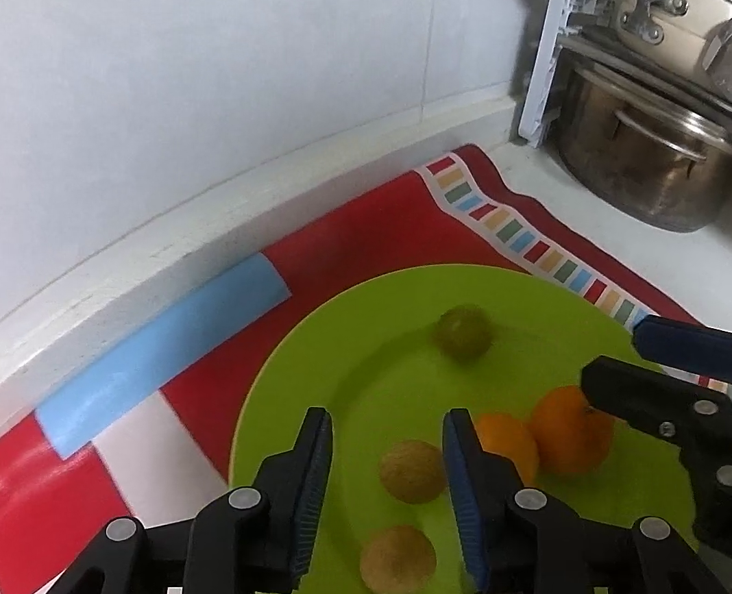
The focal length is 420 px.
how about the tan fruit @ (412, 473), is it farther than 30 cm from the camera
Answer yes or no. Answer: no
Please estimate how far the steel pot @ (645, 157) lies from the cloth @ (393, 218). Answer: 21.5 cm
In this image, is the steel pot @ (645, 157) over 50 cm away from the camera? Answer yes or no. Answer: no
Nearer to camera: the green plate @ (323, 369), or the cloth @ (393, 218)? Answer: the green plate
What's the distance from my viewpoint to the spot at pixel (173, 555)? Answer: 6.7 cm
